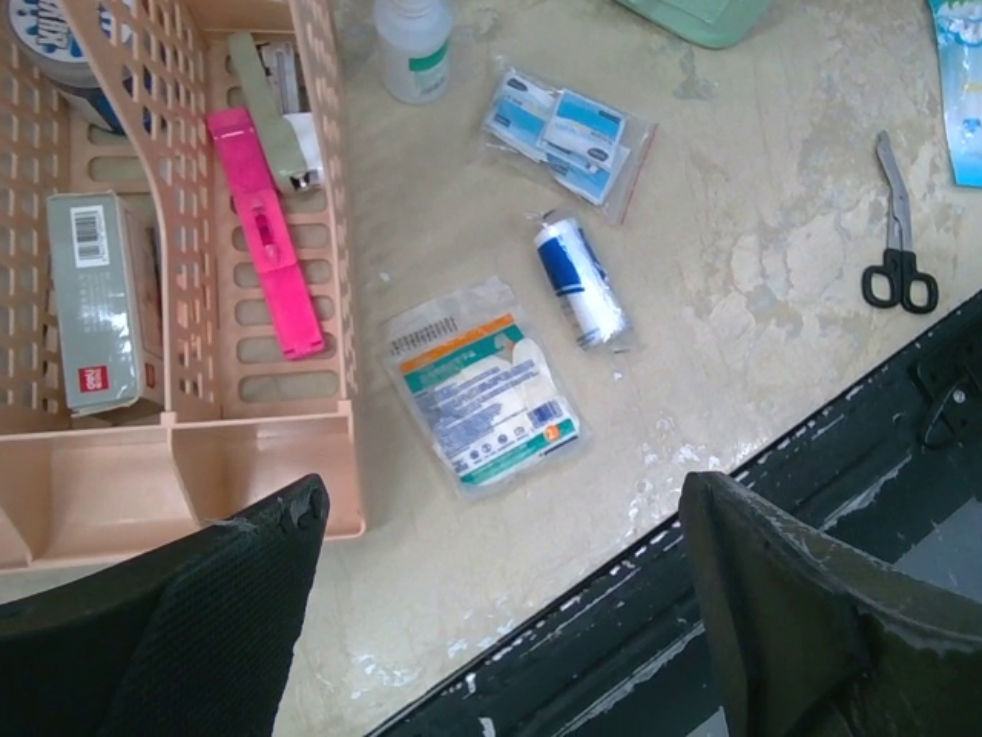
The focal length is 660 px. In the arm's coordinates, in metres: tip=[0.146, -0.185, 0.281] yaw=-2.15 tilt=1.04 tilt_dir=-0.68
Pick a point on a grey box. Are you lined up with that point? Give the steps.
Grey box: pixel (100, 249)
Spot straight below the gripper: (459, 500)
Offset right in the image ≈ -0.191 m
Offset up in the image ≈ 0.125 m
Image right, in the arm's axes = (cos(yaw), sin(yaw)) = (cos(-2.15), sin(-2.15)) = (-0.547, -0.837)
Image up, in the arm's axes = (-sin(yaw), cos(yaw)) = (0.837, -0.547)
Move = offset right × image right + offset up × image up = -0.191 × (-0.547, -0.837) + 0.125 × (0.837, -0.547) = (0.209, 0.091) m
New position = tip + move = (0.146, -0.185) + (0.209, 0.091) = (0.355, -0.094) m
Distance to move = √(0.209² + 0.091²) = 0.228 m
Lined up (within 0.02 m)? 0.228 ≥ 0.02, so no
